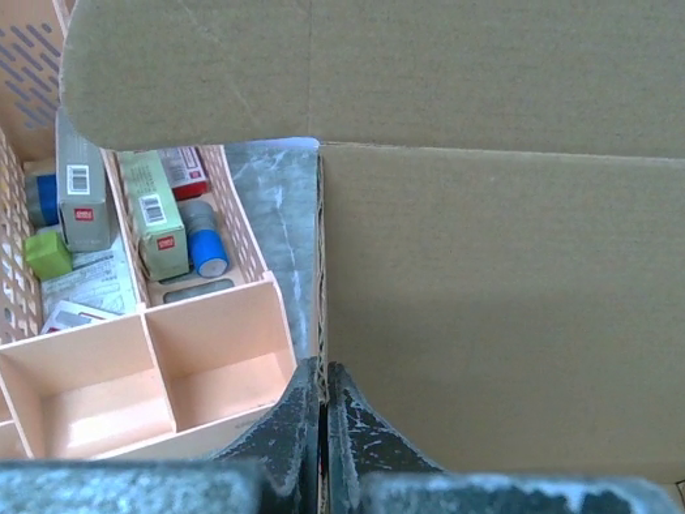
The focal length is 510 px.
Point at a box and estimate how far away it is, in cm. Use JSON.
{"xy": [86, 211], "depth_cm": 38.0}
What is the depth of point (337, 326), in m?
0.192
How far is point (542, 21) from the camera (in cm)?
11.9
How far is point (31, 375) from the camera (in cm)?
30.7
